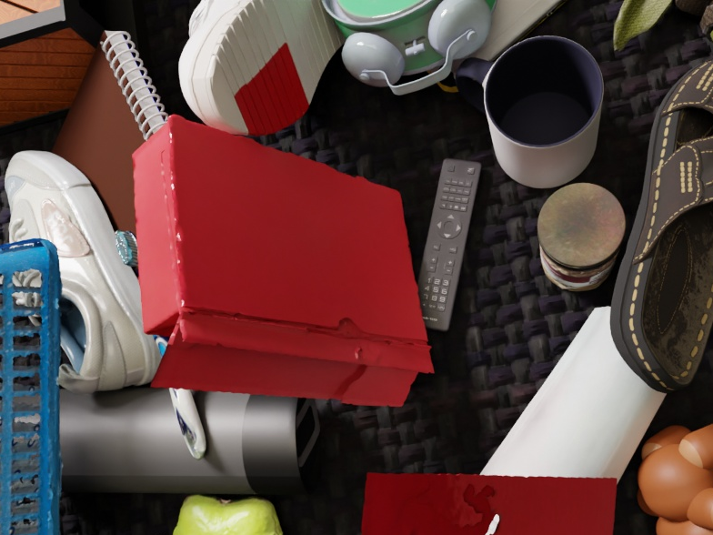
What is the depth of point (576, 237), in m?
0.556
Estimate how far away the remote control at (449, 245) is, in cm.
65.1
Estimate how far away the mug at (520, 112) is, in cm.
60.8
